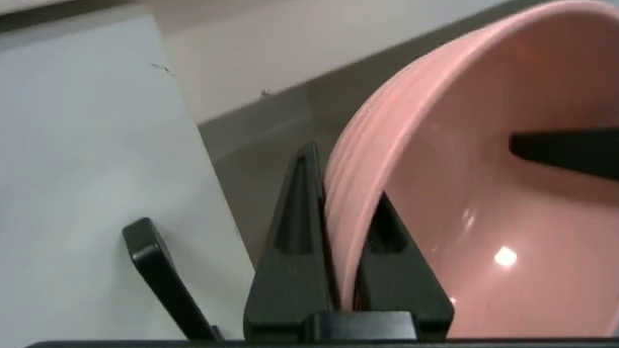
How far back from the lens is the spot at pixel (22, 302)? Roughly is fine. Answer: 138 millimeters.
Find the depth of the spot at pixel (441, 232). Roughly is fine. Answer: 170 millimeters.
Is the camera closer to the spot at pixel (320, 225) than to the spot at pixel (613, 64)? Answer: Yes.
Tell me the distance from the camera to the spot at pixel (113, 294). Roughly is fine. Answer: 161 millimeters.
